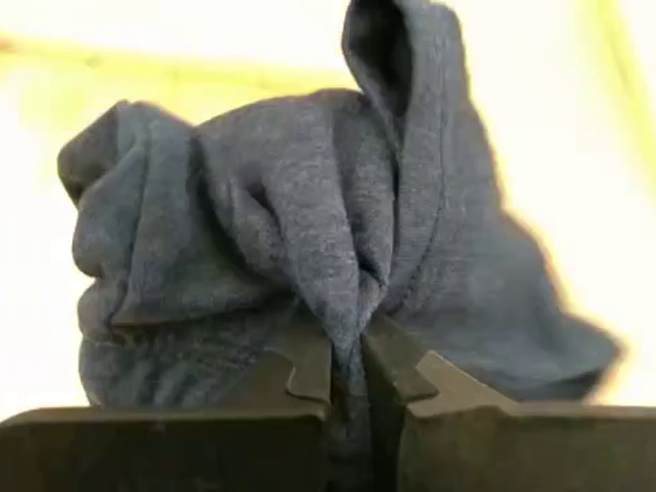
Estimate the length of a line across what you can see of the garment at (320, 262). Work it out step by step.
Real span ≈ 12.4 cm
Endpoints: (81, 368), (496, 186)
Span in the image = √((496 - 81)² + (368 - 186)²) = 453 px
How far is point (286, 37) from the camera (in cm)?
27.4
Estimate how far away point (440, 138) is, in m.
0.109
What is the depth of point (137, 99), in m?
0.261
